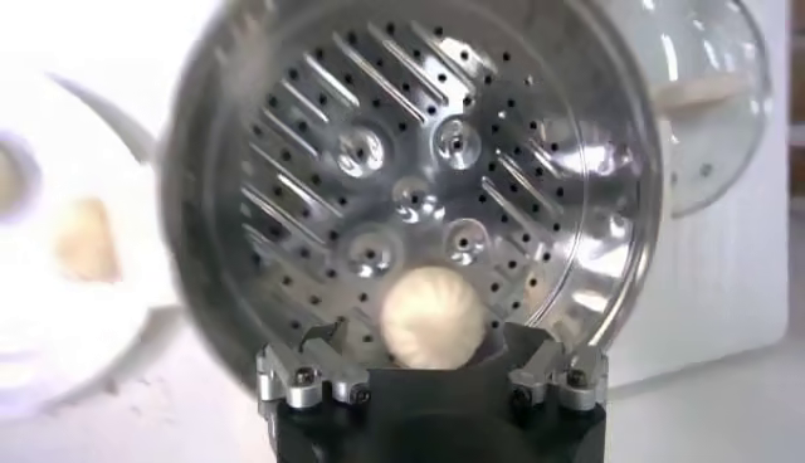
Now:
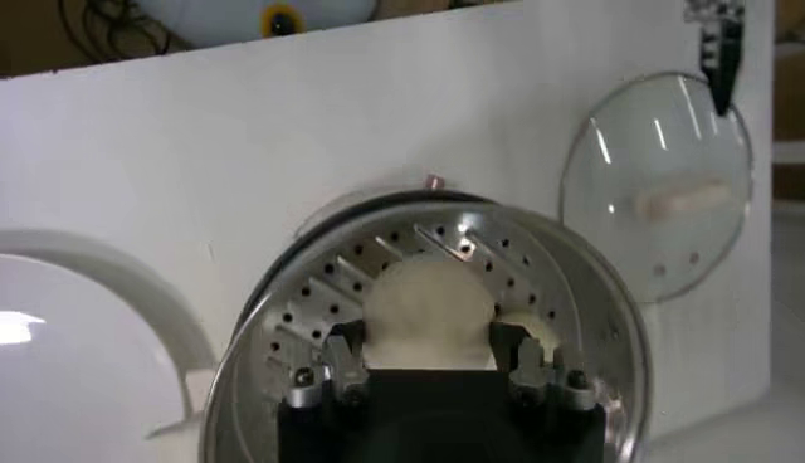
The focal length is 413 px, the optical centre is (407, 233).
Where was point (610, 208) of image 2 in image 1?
hidden
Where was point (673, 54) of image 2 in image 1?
out of view
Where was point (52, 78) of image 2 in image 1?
out of view
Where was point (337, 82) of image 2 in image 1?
out of view
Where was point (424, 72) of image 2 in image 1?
out of view
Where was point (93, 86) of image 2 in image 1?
out of view
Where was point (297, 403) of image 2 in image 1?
on the gripper
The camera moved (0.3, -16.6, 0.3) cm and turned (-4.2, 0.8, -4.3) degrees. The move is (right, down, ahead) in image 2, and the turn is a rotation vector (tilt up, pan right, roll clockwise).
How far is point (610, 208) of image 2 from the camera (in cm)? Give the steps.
Match in image 1: hidden, so can't triangulate
Depth ≈ 50.0 cm
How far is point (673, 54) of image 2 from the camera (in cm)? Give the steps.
Match in image 1: out of view, so can't triangulate
Depth ≈ 49.2 cm
